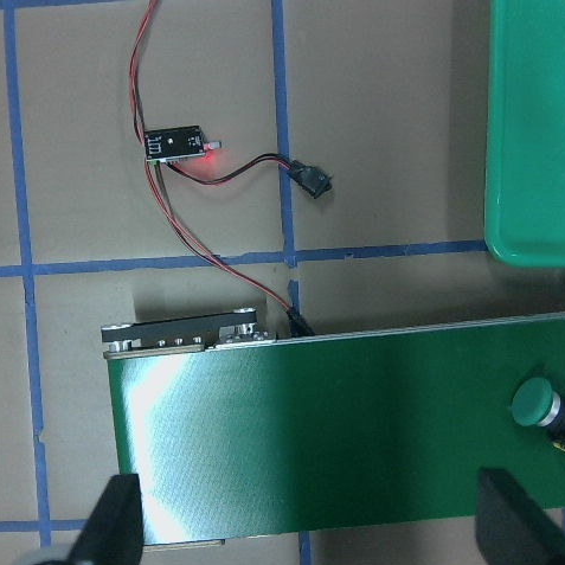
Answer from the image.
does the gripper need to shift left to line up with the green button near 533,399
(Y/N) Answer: N
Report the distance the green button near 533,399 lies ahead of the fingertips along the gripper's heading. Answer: 25.0 cm
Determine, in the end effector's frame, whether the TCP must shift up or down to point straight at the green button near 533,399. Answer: down
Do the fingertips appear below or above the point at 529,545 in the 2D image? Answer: above
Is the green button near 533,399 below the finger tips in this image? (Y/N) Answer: N
